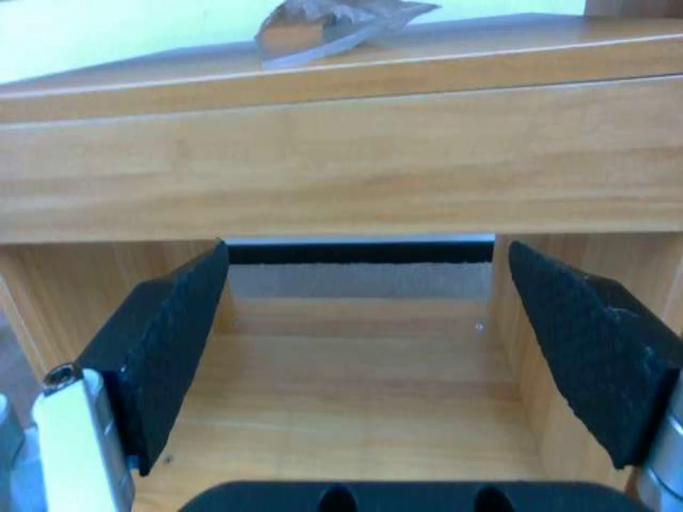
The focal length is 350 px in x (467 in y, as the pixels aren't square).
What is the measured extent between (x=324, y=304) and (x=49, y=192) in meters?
0.522

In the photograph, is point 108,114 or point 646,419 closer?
point 646,419

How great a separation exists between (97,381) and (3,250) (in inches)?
15.00

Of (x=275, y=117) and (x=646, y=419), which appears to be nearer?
(x=646, y=419)

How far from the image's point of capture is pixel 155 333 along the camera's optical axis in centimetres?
8.2

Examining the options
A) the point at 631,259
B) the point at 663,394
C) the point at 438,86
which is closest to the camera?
the point at 663,394

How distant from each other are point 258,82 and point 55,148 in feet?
0.605

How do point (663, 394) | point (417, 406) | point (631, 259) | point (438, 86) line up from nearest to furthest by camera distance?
point (663, 394)
point (438, 86)
point (631, 259)
point (417, 406)

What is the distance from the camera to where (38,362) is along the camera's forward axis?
36.9cm

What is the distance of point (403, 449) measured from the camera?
49.8cm

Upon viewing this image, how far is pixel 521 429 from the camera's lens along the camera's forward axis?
510mm

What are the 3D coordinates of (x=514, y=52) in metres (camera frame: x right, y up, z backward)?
(0.106, 0.094, -0.211)

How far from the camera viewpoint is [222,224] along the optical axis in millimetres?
284

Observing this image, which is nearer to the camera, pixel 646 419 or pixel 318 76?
pixel 646 419

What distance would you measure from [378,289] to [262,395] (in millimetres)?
414

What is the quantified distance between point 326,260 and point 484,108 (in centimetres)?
82.2

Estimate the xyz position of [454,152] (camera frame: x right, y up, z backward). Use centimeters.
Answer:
(7.7, 5.3, -23.8)

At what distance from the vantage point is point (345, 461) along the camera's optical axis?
491 millimetres

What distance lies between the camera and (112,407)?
72 millimetres

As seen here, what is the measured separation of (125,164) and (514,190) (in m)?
0.300

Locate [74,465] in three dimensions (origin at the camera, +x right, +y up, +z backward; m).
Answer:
(-0.046, -0.027, -0.058)

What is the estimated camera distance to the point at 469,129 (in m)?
0.232

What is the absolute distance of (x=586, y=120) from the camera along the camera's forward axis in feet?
0.720
